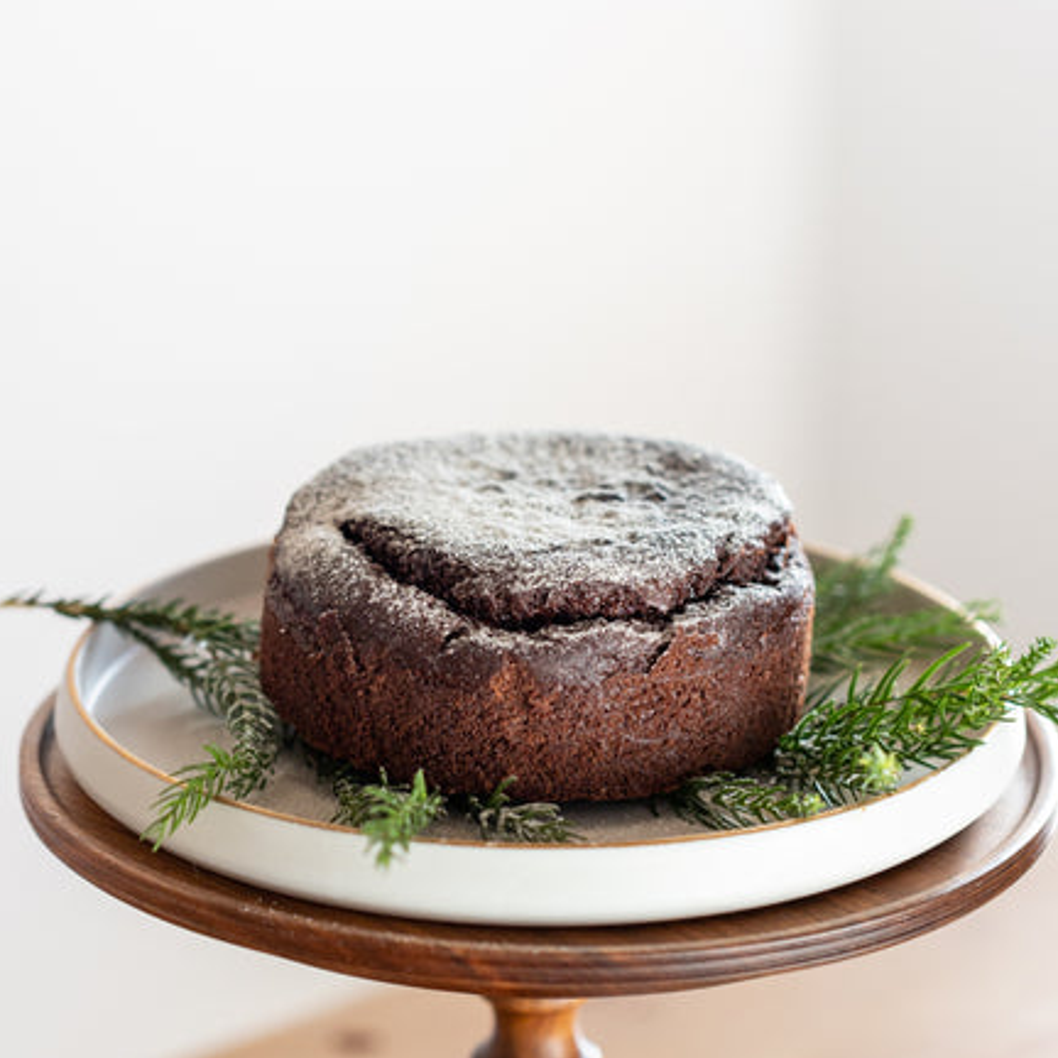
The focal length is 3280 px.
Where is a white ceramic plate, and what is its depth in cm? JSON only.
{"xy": [454, 863], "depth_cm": 85.7}
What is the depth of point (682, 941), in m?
0.85
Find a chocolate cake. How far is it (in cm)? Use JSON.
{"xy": [540, 613], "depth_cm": 89.9}
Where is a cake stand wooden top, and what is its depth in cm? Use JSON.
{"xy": [549, 951], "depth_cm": 84.6}
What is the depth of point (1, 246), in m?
1.26
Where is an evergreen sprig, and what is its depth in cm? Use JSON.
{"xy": [209, 686], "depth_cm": 98.2}
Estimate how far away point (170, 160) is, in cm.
129.1
